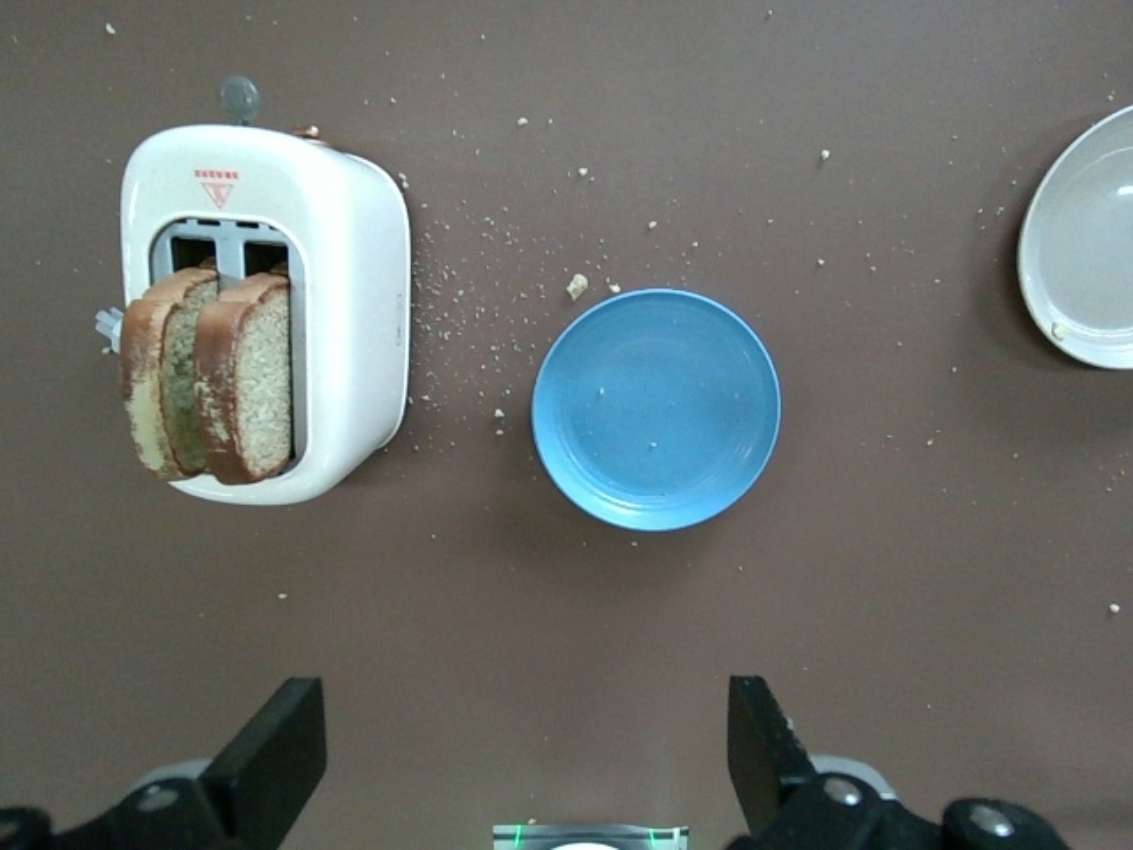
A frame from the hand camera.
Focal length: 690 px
### Imagine arms parked at each side of the frame. Which arm, right or left, would need to stretch less to reach the white toaster?
Left.

### If someone accidentally deleted half the image and the white toaster vanished, which half went, left or right?
Left.

